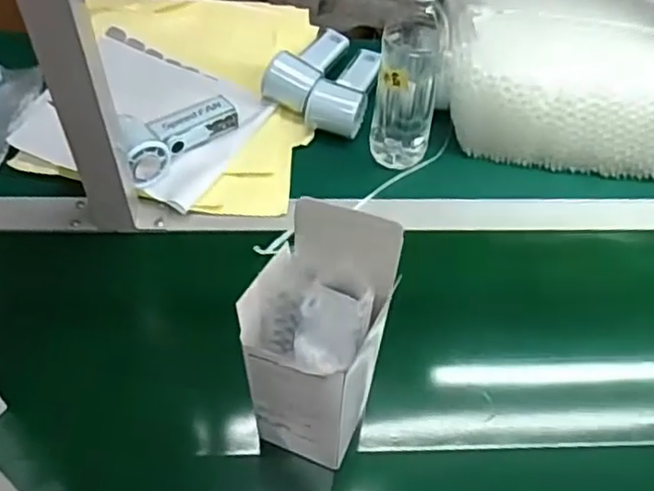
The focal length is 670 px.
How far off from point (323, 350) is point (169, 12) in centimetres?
58.5

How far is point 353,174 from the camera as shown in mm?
751

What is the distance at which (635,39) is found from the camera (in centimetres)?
72.4

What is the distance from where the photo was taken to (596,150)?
2.409 feet

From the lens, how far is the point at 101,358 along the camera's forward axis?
3.461 feet

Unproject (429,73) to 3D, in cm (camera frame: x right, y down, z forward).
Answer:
(10.4, -17.5, 68.1)

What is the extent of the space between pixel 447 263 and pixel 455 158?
20.42 inches

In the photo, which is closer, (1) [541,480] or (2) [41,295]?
(1) [541,480]

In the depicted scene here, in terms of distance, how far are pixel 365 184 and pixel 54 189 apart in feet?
1.129

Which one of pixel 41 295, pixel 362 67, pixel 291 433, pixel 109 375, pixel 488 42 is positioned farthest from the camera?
pixel 109 375

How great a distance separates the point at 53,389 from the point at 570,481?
0.734m

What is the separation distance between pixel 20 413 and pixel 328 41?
68.2 cm

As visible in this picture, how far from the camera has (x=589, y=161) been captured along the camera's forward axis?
0.746 m

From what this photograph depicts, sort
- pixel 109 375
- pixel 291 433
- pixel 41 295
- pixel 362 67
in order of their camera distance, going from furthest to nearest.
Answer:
pixel 109 375
pixel 41 295
pixel 362 67
pixel 291 433

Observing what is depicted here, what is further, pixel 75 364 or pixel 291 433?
pixel 75 364

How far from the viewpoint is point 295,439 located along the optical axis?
52.3cm

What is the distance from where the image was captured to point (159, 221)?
0.697m

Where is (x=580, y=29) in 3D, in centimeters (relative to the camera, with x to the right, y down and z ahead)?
(28.1, -23.8, 73.5)

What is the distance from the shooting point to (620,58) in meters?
0.728

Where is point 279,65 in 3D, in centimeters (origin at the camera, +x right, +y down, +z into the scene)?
(-5.5, -20.6, 77.0)

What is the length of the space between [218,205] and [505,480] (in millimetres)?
441

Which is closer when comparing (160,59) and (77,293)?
(160,59)

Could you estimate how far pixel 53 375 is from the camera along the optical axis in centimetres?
100.9
